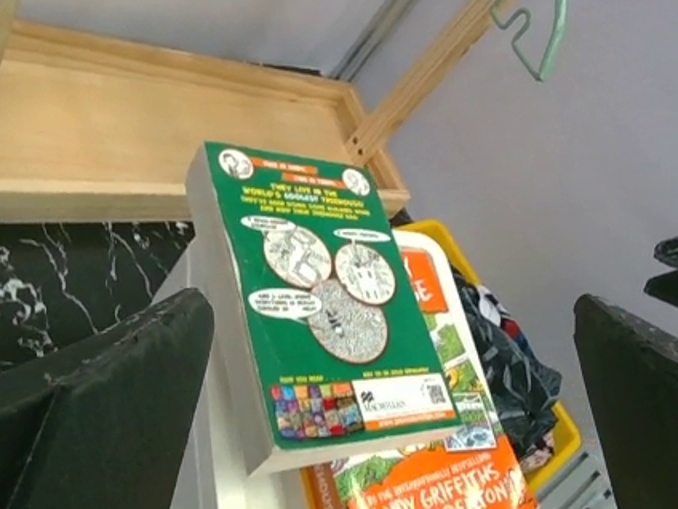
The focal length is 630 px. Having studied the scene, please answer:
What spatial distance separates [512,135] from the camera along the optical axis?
89.6cm

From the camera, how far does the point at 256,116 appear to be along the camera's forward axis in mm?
918

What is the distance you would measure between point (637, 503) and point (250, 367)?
23.0 cm

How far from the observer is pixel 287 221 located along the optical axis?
388 millimetres

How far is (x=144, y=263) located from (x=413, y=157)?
50.5 centimetres

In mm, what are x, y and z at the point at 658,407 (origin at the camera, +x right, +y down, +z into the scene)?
(54, 26, 102)

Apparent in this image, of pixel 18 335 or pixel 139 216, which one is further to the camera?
pixel 139 216

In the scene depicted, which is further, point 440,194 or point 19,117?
point 440,194

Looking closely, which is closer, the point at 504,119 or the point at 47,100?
the point at 47,100

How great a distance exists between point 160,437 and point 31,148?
0.652 metres

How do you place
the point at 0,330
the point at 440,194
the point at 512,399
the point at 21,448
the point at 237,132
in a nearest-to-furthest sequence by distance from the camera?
the point at 21,448
the point at 0,330
the point at 512,399
the point at 237,132
the point at 440,194

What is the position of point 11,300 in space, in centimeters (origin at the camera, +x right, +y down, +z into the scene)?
(-29.6, 4.1, 59.9)

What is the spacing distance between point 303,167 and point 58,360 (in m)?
0.327

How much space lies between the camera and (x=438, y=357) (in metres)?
0.389

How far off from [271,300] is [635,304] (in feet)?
2.071

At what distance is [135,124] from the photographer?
78.7cm

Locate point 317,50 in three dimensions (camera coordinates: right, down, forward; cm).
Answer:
(-3.5, -34.2, 104.0)

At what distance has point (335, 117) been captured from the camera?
1.020 m

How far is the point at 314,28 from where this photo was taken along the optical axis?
982 millimetres

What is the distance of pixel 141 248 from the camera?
701 millimetres

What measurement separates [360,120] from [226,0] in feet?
0.890

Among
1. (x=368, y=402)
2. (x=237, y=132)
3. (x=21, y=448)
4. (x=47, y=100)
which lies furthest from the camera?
(x=237, y=132)

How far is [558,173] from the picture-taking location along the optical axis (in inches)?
33.57
